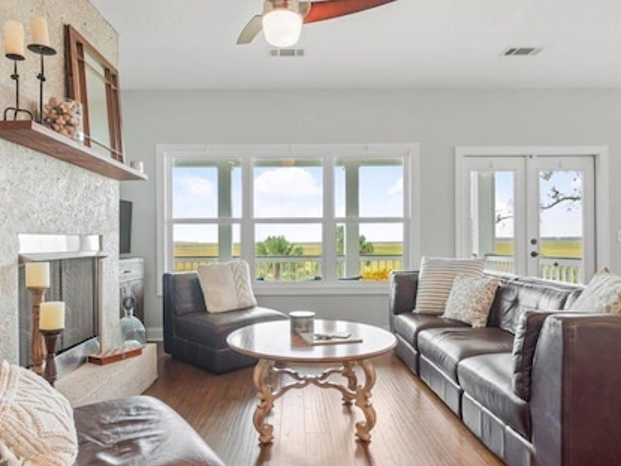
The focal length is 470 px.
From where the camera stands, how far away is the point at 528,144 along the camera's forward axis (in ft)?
17.8

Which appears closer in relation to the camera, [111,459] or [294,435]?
[111,459]

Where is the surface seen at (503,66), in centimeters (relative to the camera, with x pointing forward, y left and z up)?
(470, -187, 161)

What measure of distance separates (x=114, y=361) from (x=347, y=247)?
3003 millimetres

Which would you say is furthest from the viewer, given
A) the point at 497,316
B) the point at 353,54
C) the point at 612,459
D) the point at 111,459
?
the point at 353,54

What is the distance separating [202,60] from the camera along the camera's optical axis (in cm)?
438

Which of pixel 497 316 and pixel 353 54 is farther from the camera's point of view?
pixel 353 54

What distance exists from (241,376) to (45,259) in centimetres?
178

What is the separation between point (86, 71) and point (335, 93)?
112 inches

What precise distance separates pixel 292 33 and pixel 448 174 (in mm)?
3386

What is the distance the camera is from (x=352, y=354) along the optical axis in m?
2.42

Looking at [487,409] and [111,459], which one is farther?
[487,409]

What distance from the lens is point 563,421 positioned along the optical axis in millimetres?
1798

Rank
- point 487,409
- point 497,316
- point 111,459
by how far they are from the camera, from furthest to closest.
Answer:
1. point 497,316
2. point 487,409
3. point 111,459

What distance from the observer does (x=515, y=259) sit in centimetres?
550

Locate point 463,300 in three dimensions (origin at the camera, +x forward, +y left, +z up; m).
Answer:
(3.79, -1.21, -0.54)

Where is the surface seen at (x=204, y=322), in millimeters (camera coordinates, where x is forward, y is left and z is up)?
(3950, 904, -763)

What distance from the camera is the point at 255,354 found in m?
2.45

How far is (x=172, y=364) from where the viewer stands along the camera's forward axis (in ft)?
13.5

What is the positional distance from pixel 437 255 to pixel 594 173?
2033 millimetres

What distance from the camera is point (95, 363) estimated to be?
3026 mm

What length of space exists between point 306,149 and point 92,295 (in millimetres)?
2875

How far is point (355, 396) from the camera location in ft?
8.54
